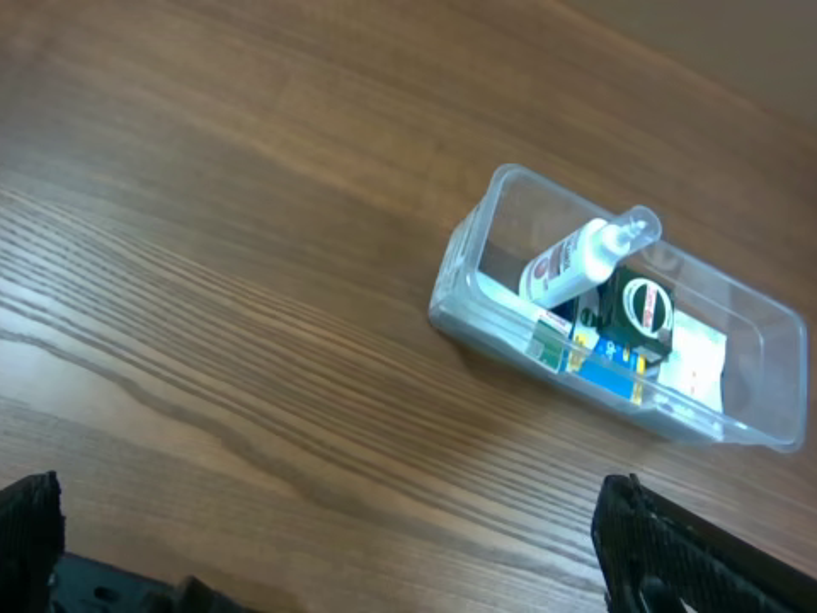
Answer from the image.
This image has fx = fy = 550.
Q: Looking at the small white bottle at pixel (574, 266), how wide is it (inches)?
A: 1.9 in
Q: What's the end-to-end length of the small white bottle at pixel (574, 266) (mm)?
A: 127 mm
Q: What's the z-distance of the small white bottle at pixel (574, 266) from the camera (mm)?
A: 446 mm
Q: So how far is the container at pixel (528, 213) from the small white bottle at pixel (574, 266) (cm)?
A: 6.9 cm
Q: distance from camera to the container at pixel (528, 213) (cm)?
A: 48.8 cm
